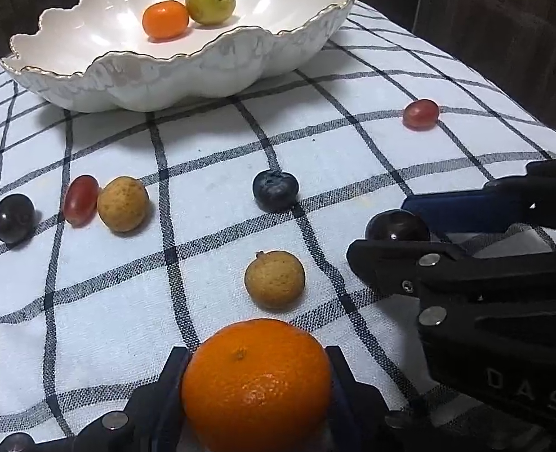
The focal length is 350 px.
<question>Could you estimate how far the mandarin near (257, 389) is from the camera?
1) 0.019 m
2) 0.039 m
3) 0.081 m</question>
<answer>3</answer>
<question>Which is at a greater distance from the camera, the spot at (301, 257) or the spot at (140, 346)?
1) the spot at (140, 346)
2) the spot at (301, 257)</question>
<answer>2</answer>
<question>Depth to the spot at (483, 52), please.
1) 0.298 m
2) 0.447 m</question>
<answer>2</answer>
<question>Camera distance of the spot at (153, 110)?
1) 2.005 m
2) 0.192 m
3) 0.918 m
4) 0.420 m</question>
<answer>2</answer>
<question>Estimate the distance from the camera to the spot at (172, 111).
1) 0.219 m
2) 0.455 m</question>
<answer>1</answer>
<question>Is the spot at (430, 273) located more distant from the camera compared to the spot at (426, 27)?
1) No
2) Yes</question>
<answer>1</answer>
